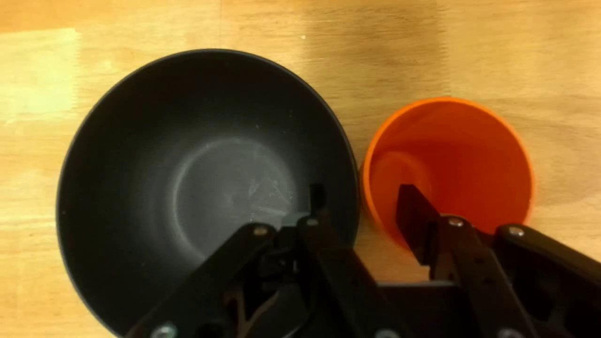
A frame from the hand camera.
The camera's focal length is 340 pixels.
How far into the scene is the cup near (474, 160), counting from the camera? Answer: 0.188 m.
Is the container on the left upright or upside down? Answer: It is upright, with its open side facing up.
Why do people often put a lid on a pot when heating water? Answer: A lid keeps the heat in, so the water boils sooner.
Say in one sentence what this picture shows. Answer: It shows a black gripper over a dark bowl and an orange cup on a wooden surface.
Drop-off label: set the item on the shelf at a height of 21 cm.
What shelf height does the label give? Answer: 21 cm
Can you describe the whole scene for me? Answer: A black bowl and an orange cup sit side by side on a light wooden surface, seen from above. The black fingers of a gripper reach in from the bottom of the view, partly covering both of them.
